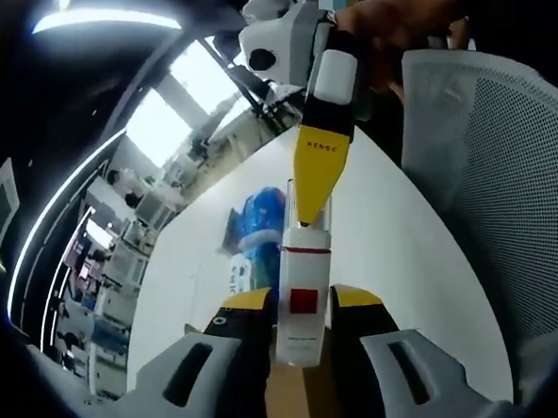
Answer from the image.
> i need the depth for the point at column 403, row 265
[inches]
The point at column 403, row 265 has a depth from the camera of 8.6 inches.
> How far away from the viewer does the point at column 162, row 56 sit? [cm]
The camera sees the point at column 162, row 56 at a depth of 308.0 centimetres.
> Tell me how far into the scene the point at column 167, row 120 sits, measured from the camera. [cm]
The camera sees the point at column 167, row 120 at a depth of 428.8 centimetres.
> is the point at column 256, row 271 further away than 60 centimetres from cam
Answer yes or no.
no
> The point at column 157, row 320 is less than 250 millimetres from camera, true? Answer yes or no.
no
